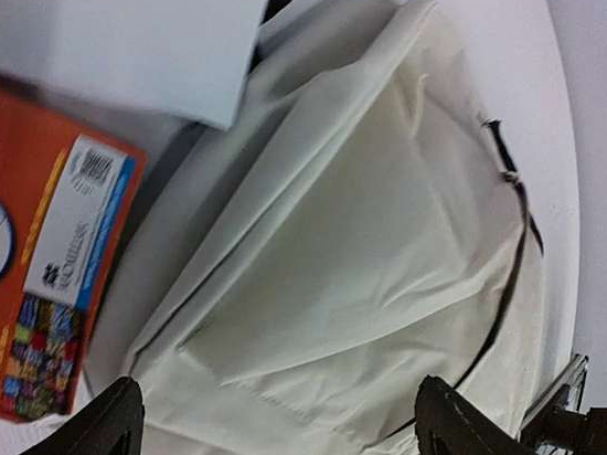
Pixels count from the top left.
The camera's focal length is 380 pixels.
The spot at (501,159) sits 27 cm from the camera.
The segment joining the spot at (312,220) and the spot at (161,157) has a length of 8 cm.
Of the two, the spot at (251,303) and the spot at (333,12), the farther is the spot at (333,12).
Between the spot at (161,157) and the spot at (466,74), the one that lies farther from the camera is the spot at (466,74).
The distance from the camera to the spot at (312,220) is 17 cm.
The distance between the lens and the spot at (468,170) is 23 cm.
